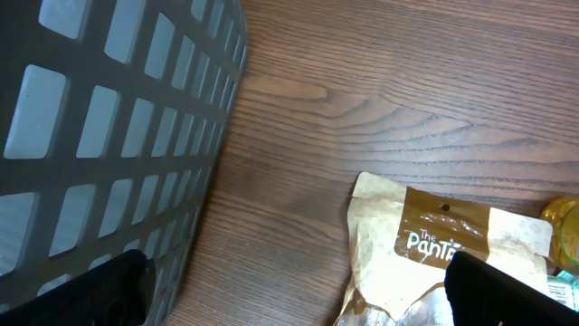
I need to know which of the bottle and the packet is closer to the gripper fingertips. -> The packet.
The grey plastic basket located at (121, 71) - right of the hand or not? Reply YES or NO. -> NO.
What's the along-axis gap between the gripper tips and the grey plastic basket? -> 2.4 inches.
Which direction along the image's vertical axis must the gripper shift to point at the grey plastic basket? -> Up.
